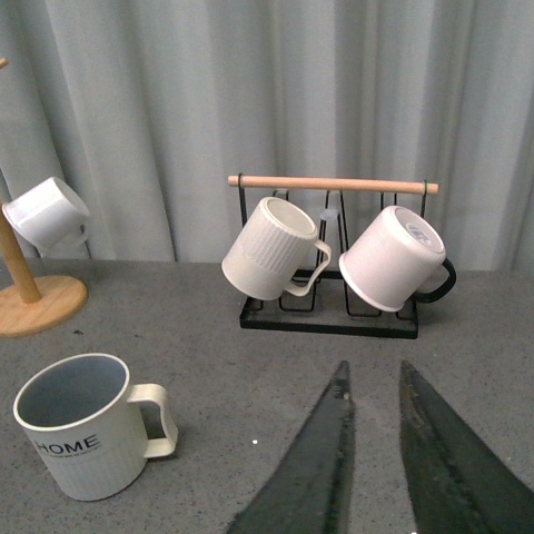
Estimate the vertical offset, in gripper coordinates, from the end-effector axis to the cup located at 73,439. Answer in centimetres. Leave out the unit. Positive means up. -19.8
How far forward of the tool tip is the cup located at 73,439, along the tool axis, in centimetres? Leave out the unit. 14.1
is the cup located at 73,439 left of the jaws yes
